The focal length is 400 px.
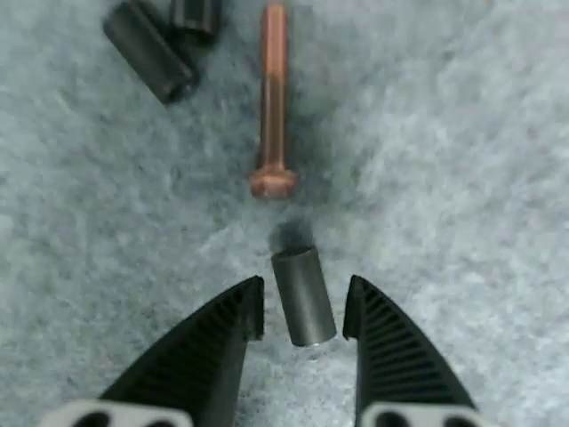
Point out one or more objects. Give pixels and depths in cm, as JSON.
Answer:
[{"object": "short dark metal sleeve", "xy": [302, 293], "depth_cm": 13.5}]

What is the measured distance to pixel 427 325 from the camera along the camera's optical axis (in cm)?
16.0

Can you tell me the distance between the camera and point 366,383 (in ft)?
0.280

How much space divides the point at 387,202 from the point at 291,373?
3.02 inches

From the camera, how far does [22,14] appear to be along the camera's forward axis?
147mm

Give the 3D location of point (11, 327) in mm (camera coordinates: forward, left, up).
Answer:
(149, 106, -42)

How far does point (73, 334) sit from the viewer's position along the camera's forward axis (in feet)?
0.495

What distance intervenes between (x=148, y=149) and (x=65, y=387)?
9.5cm

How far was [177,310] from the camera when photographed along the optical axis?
15.3 centimetres

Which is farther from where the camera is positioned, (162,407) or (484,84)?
(484,84)

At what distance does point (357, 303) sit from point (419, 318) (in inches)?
2.32

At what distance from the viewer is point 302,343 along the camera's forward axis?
0.137 m

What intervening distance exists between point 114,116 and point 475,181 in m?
0.141

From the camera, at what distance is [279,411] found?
157mm

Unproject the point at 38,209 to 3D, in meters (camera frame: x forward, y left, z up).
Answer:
(0.149, 0.095, 0.002)

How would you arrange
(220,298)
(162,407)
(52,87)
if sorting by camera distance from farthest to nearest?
(52,87) → (220,298) → (162,407)

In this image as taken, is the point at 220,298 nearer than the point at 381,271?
Yes

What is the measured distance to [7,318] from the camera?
14.9cm
